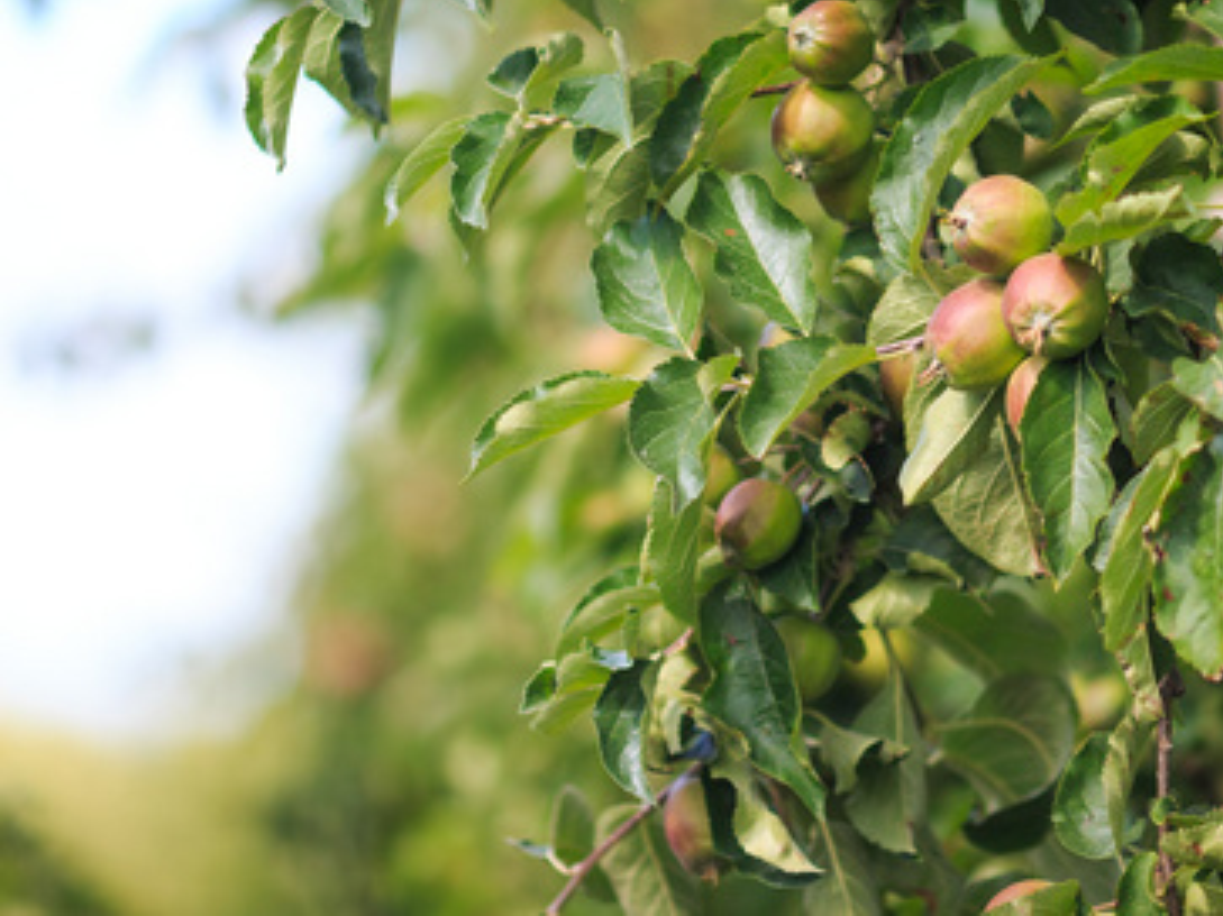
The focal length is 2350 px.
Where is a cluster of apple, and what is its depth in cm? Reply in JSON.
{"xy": [1012, 294], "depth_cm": 74.1}
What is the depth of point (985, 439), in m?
0.79
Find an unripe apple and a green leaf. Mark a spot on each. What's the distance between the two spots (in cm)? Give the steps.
Unripe apple: pixel (971, 338), depth ≈ 75.5 cm
Green leaf: pixel (1211, 553), depth ≈ 70.9 cm
Offset across the image ≈ 9.5 cm
Depth offset = 75.5 − 70.9 = 4.6 cm
Straight-line distance = √(offset across the image² + depth offset²) = √(9.5² + 4.6²) = 10.6 cm
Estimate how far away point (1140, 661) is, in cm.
76.1
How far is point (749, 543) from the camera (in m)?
0.82
